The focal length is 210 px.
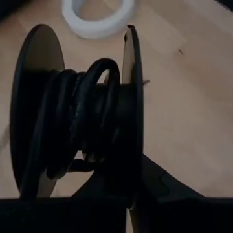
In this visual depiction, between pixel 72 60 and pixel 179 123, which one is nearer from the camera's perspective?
pixel 179 123

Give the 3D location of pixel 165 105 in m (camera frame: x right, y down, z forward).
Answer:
(0.061, -0.013, 0.264)

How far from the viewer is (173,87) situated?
0.270 m

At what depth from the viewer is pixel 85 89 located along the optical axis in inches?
3.30

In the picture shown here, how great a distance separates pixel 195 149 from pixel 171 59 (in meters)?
0.123

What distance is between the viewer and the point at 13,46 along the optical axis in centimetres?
33.9

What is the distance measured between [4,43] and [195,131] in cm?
32.9

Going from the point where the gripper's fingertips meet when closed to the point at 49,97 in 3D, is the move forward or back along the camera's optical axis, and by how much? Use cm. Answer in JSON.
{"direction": "back", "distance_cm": 2.7}

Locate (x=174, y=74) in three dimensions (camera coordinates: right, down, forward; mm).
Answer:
(75, -54, 275)

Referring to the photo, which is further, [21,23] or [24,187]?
[21,23]

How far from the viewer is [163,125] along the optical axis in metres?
0.256

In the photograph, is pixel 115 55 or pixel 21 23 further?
pixel 21 23

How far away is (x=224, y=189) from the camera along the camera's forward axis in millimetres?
230

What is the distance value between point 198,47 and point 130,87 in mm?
236

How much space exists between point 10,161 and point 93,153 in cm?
23.5

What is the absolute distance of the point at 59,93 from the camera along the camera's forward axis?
8.5 cm

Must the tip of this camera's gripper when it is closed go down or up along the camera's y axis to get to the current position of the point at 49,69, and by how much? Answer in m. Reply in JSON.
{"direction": "up", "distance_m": 0.042}

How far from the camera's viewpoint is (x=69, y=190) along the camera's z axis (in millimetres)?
251

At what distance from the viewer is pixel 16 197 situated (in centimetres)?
25.8

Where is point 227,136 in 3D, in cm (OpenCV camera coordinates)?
(12.8, 2.3, 24.5)

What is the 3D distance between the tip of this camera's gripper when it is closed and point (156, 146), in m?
0.147

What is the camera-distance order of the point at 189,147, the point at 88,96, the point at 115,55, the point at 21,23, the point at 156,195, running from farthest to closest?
the point at 21,23 → the point at 115,55 → the point at 189,147 → the point at 88,96 → the point at 156,195

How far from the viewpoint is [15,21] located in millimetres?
357

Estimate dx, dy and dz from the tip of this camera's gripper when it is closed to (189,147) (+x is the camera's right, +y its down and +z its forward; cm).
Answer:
(7.9, 1.6, 13.6)

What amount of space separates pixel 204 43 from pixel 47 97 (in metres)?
0.262

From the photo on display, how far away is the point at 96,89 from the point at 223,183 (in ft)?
0.690

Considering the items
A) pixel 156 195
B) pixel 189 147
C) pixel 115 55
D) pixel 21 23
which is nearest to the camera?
pixel 156 195
